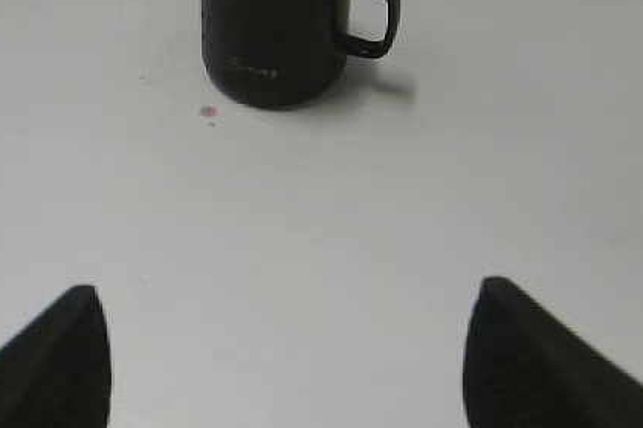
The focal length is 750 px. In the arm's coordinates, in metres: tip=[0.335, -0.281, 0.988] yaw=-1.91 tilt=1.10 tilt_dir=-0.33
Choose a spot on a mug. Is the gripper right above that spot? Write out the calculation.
Mug: pixel (275, 8)
Going straight down, the gripper lands: below the picture
Error right in the picture ≈ -0.006 m
Error up in the picture ≈ 0.259 m
Picture right, in the arm's axes = (cos(yaw), sin(yaw)) = (cos(-1.91), sin(-1.91)) = (-0.333, -0.943)
Picture up, in the arm's axes = (-sin(yaw), cos(yaw)) = (0.943, -0.333)
Move = error right · picture right + error up · picture up = -0.006 · (-0.333, -0.943) + 0.259 · (0.943, -0.333) = (0.246, -0.081) m
Goal = tip + move = (0.335, -0.281) + (0.246, -0.081) = (0.581, -0.362) m
Distance to move = √(0.246² + (-0.081)²) = 0.259 m
Lined up (within 0.02 m)? 0.259 ≥ 0.02, so no
